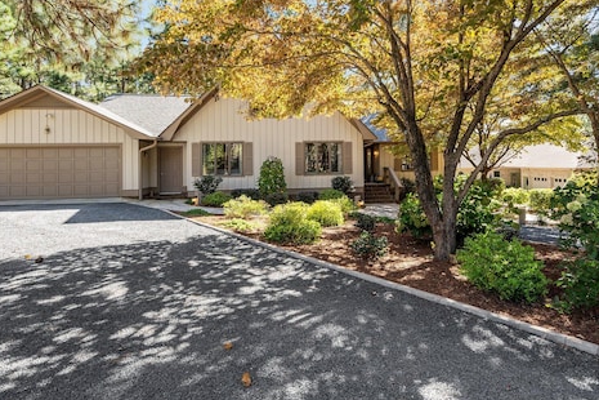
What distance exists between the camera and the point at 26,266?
6004mm

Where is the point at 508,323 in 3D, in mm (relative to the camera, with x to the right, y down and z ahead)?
(2126, 1237, 3646)

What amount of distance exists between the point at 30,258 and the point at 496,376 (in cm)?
699

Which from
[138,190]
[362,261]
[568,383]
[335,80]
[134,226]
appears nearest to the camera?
[568,383]

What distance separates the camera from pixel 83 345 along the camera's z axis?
3449 mm

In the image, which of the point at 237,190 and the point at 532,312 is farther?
the point at 237,190

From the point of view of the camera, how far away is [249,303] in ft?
14.3

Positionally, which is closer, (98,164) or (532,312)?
(532,312)

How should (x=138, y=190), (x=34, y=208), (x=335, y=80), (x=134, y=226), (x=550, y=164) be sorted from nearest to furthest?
1. (x=335, y=80)
2. (x=134, y=226)
3. (x=34, y=208)
4. (x=138, y=190)
5. (x=550, y=164)

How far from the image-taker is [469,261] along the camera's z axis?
176 inches

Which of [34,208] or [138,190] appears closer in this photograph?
[34,208]

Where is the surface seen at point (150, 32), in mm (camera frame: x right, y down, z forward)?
(-2819, -3195, 6910)

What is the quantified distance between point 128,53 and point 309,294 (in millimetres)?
5752

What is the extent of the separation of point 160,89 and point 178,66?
0.86 meters

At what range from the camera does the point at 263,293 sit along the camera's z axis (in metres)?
4.69

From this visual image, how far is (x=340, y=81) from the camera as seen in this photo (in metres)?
8.14

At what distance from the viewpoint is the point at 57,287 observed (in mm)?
5036

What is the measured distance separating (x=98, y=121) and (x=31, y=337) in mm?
13846

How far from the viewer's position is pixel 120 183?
15.7 metres

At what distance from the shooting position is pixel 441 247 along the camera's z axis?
5.78 metres

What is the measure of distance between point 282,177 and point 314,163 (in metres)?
2.24

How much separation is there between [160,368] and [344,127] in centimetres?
1382

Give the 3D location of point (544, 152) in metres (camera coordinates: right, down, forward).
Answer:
(16.03, -3.09, 22.47)
